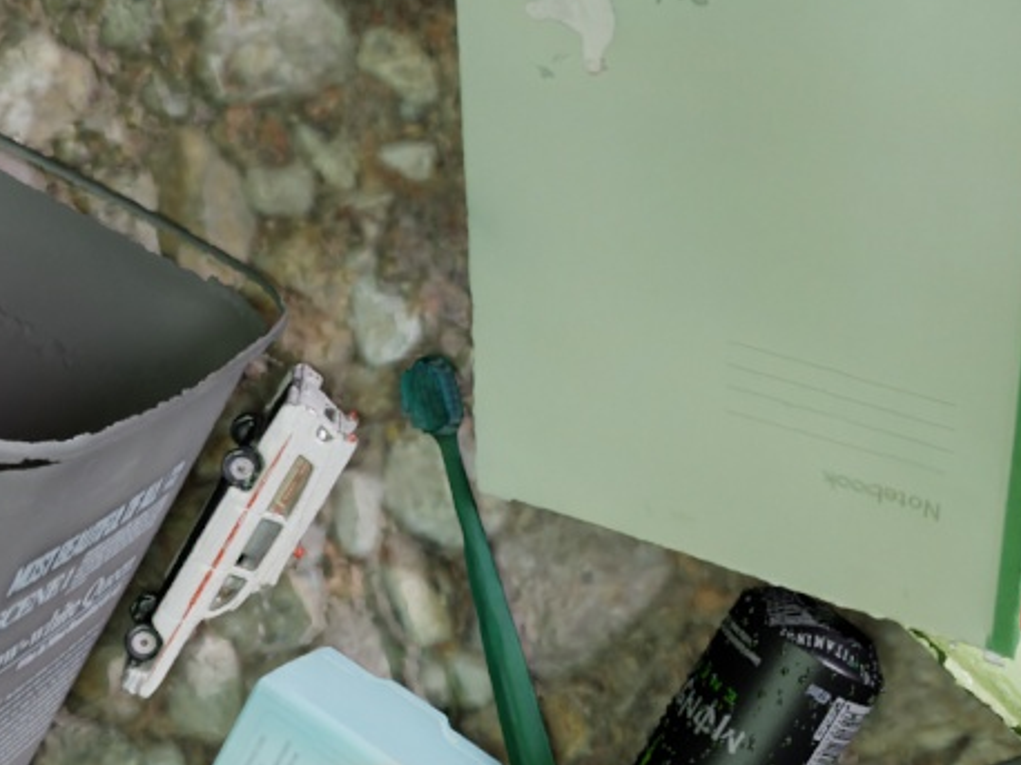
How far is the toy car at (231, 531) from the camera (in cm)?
66.3
